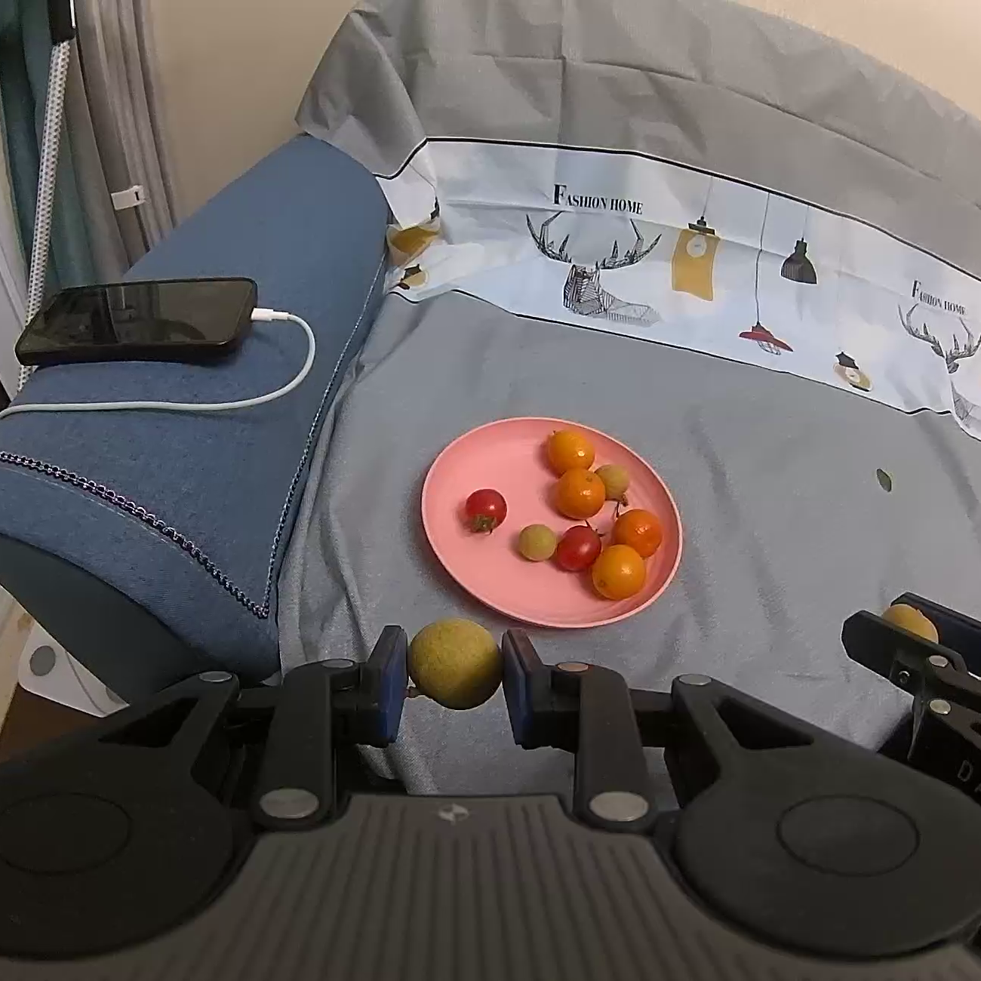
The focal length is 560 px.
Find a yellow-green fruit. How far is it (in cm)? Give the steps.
Pixel: (453, 655)
Endpoints: (455, 619), (455, 708)
Size in pixels = 708 − 619 = 89 px
Real size ≈ 2.2 cm
Distance from the camera = focal length × real size ÷ size in pixels = 560 × 2.2 ÷ 89 = 13.8 cm
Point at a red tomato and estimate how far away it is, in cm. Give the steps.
Pixel: (579, 546)
Endpoints: (566, 570), (590, 528)
Size in pixels = √((590 − 566)² + (570 − 528)²) = 48 px
Real size ≈ 3.4 cm
Distance from the camera = focal length × real size ÷ size in pixels = 560 × 3.4 ÷ 48 = 39.7 cm
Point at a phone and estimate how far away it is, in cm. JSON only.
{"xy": [147, 318], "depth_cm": 29.3}
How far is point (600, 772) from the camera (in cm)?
6.7
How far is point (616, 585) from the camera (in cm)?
36.5
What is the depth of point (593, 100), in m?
0.557
